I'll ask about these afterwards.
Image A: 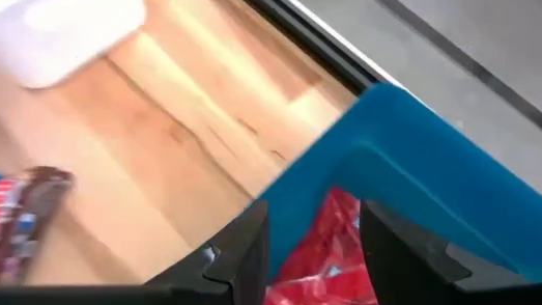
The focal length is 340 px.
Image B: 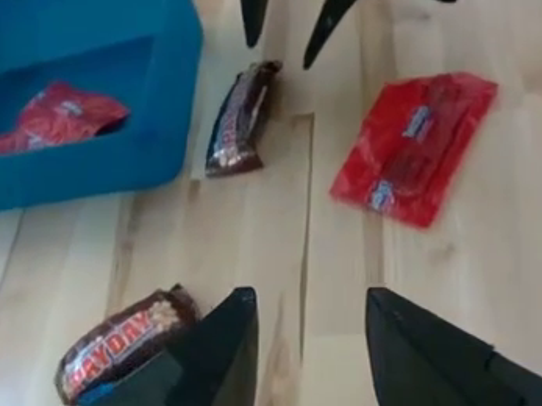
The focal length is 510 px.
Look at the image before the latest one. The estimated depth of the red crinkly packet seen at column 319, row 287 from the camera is 213mm.
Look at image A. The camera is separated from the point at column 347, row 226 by 231mm.
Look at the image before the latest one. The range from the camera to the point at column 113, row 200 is 249mm.
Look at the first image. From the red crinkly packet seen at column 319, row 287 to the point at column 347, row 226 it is 45mm.
